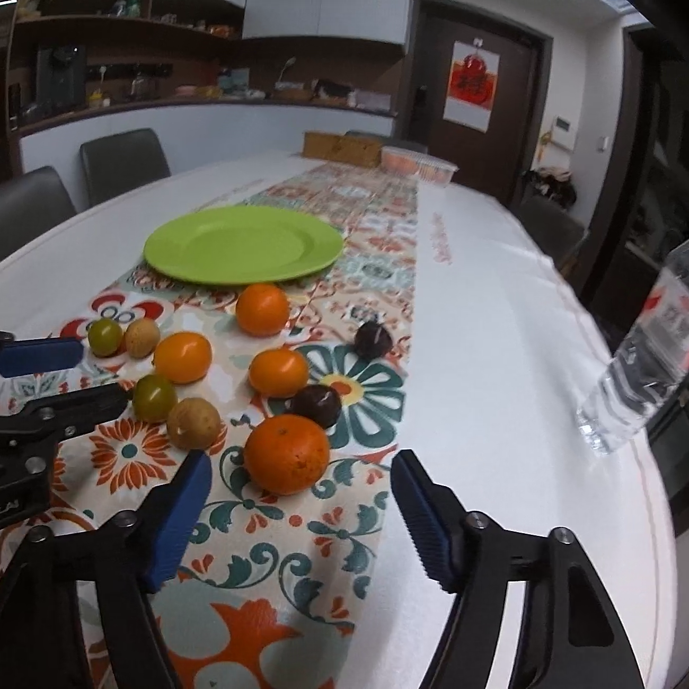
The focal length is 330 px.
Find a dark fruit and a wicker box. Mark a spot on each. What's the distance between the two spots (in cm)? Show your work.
Dark fruit: pixel (318, 403), depth ≈ 17.5 cm
Wicker box: pixel (327, 147), depth ≈ 91.4 cm
Gap in the image plane ≈ 75.1 cm
Depth gap = 91.4 − 17.5 = 73.9 cm
Distance = √(gap in the image plane² + depth gap²) = √(75.1² + 73.9²) = 105.4 cm
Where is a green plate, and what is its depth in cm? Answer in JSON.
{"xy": [236, 245], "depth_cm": 34.9}
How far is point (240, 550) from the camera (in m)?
0.13
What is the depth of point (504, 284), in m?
0.38
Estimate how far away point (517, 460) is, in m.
0.18
